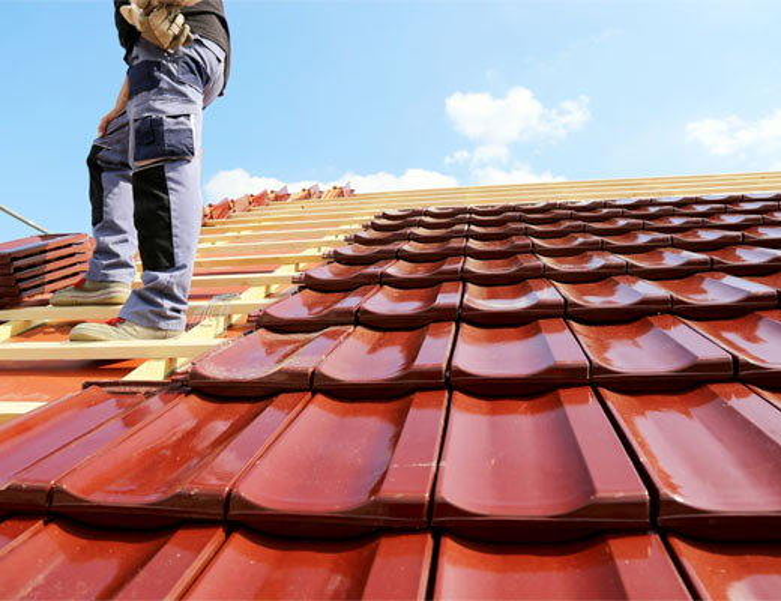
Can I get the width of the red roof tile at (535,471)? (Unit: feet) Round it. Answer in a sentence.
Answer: Width-wise, the red roof tile at (535,471) comes in at 1ft.
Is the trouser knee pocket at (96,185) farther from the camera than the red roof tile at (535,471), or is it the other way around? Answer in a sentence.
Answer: Checking the trouser knee pocket at (96,185) against the red roof tile at (535,471), the farther from the camera turns out to be the trouser knee pocket.
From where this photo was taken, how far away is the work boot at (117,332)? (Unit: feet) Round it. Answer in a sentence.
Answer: The distance between the lens and the work boot at (117,332) is 5ft.
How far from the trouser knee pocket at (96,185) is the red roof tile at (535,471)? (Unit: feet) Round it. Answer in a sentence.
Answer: From the red roof tile at (535,471) to the trouser knee pocket at (96,185) it is 6ft.
